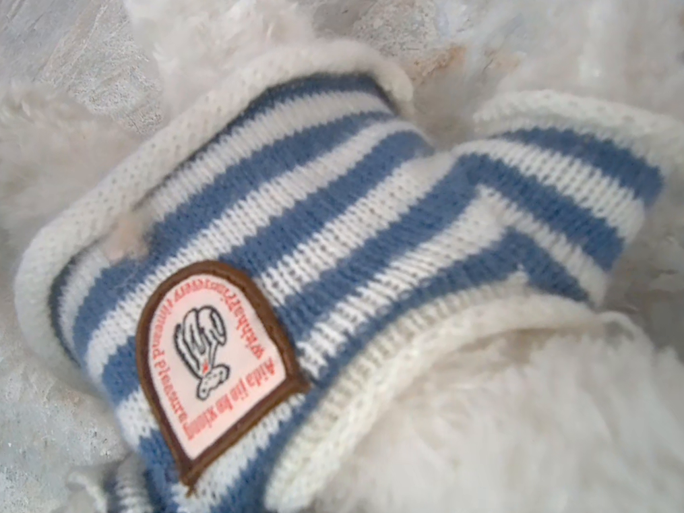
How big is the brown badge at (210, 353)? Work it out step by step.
True size ≈ 3.4 cm
Opposite edges: (175, 273), (245, 432)
Size in the image = √((245 - 175)² + (432 - 273)²) = 174 px
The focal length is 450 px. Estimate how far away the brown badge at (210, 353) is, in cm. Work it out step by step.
Depth = focal length × true size / size in the image = 450 × 3.4 / 174 = 8.8 cm
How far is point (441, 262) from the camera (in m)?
0.086
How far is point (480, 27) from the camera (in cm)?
19.0
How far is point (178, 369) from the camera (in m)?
0.090
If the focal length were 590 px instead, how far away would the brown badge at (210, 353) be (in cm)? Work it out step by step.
Depth = focal length × true size / size in the image = 590 × 3.4 / 174 = 11.5 cm
